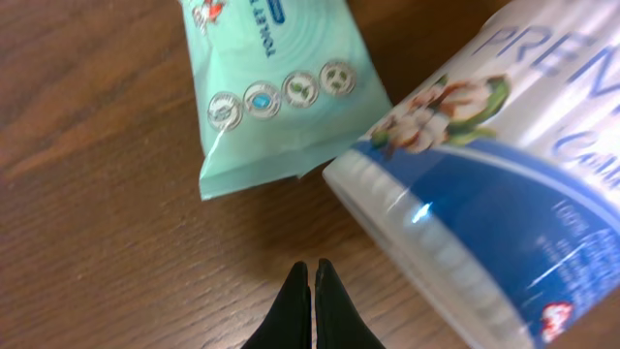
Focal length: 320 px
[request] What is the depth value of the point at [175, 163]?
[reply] 0.144 m, roughly.
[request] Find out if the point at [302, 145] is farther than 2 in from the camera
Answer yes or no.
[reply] Yes
